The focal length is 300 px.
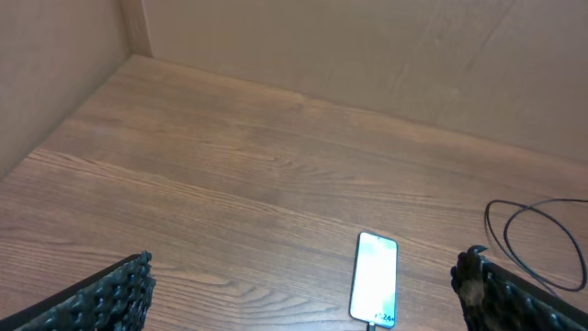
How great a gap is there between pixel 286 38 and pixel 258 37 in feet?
0.23

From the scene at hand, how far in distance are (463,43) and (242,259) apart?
26.09 inches

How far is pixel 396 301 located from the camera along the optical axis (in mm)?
510

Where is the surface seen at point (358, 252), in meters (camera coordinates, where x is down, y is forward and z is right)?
(0.160, 0.556, 0.119)

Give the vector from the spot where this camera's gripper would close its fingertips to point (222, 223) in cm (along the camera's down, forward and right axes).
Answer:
(7.3, 45.7, -13.2)

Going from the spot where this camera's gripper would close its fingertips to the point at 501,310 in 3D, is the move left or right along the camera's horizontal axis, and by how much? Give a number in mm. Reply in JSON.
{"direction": "right", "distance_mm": 53}

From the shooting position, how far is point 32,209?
515 mm

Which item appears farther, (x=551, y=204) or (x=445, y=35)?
(x=551, y=204)

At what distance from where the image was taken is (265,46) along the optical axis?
756 mm

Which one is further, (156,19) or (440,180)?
(156,19)

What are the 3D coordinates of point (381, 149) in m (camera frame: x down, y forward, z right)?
(-0.042, 0.743, 0.216)

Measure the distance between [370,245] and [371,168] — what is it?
0.20m

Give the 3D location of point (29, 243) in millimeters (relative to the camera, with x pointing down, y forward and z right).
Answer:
(125, 479, -430)

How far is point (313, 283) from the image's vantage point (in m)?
0.51

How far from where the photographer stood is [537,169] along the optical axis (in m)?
0.79

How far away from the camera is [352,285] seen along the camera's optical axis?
1.696 ft

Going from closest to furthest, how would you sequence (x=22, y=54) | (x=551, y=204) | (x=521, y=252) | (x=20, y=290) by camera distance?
1. (x=20, y=290)
2. (x=22, y=54)
3. (x=521, y=252)
4. (x=551, y=204)

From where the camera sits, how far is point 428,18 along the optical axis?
25.33 inches

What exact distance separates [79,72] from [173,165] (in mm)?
324

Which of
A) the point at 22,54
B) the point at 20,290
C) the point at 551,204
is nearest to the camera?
the point at 20,290

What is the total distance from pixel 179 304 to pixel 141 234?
142mm

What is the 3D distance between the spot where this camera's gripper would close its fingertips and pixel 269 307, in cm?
42.7

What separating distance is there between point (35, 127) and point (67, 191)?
0.17 metres

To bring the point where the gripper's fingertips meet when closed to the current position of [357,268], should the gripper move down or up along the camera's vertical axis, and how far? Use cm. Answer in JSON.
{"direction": "down", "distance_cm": 14.9}

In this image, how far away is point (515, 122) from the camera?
2.585 ft

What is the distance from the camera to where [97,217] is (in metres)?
0.52

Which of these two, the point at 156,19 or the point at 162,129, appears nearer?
the point at 162,129
